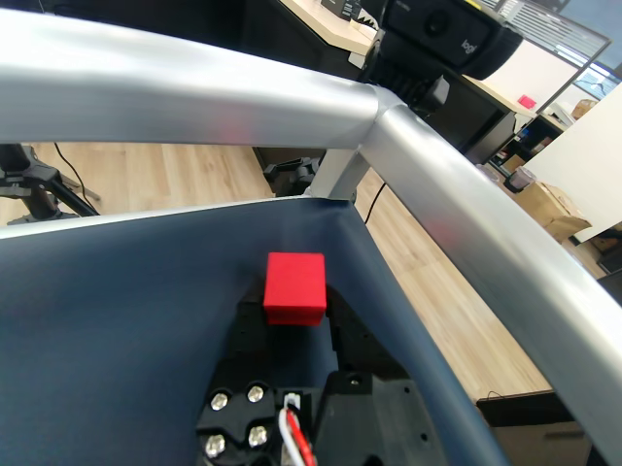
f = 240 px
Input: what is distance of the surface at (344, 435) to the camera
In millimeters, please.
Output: 65 mm.
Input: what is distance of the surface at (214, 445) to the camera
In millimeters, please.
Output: 67 mm.
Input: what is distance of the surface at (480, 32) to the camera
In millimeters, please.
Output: 99 mm.
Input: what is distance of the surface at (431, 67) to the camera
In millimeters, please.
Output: 124 mm.
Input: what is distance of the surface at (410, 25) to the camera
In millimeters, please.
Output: 108 mm.
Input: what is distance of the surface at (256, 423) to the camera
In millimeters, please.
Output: 71 mm.
